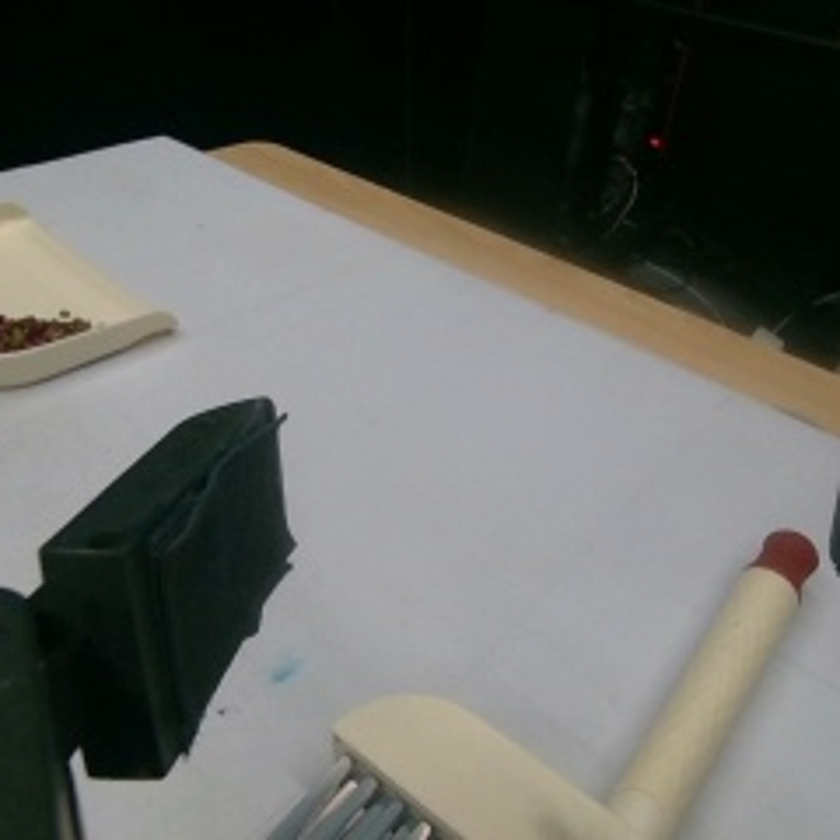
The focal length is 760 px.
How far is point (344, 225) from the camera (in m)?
0.53
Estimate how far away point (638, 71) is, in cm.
188.9
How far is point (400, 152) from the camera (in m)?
1.52
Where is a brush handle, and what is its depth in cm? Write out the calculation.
Position in the image: (673, 761)
Edges: (686, 667), (745, 699)
Apparent size = sqrt((745 - 686)^2 + (699 - 667)^2) = 67 px
True size: about 2.0 cm
Depth = focal length * true size / apparent size = 760 * 2.0 / 67 = 22.7 cm
